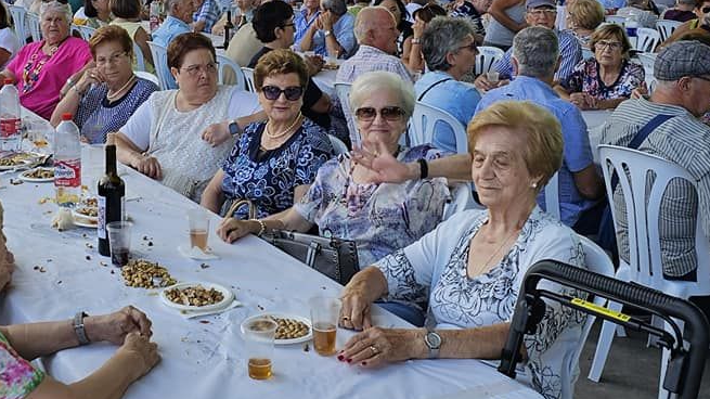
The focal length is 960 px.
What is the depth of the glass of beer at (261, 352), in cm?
198.3
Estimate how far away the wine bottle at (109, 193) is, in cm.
252.3
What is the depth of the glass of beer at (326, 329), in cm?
196.2
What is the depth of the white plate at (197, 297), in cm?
218.1
